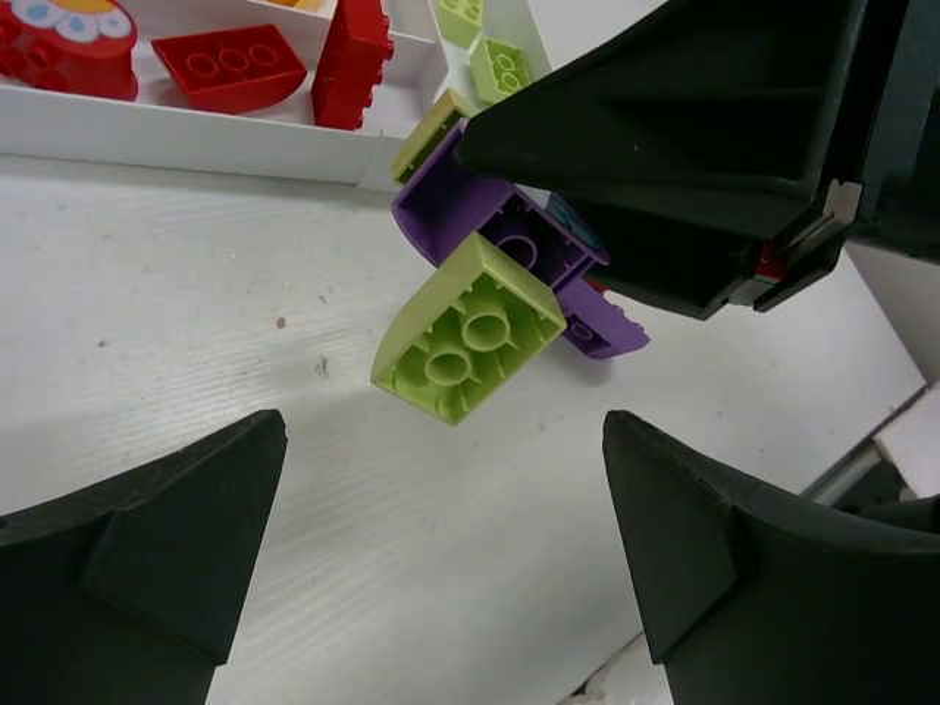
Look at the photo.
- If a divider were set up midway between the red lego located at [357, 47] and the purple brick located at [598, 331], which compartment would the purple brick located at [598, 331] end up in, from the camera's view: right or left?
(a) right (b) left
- a
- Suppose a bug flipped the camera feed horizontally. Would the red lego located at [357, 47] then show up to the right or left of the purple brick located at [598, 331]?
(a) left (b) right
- b
